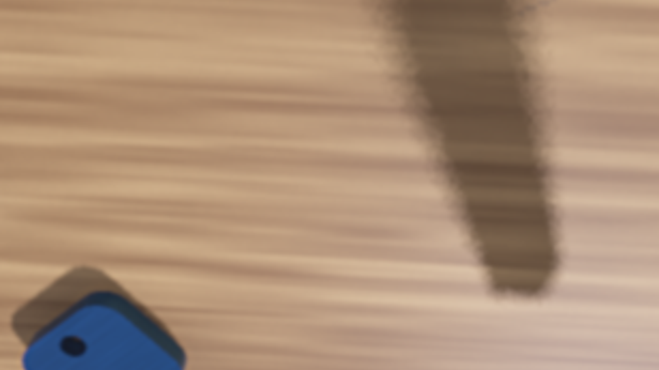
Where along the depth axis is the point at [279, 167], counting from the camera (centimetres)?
approx. 9.9 centimetres
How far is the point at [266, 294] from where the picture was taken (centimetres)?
approx. 10.9 centimetres
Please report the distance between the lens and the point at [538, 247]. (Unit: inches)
approx. 4.1 inches
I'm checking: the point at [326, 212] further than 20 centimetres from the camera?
no
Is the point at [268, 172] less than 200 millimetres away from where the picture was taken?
yes
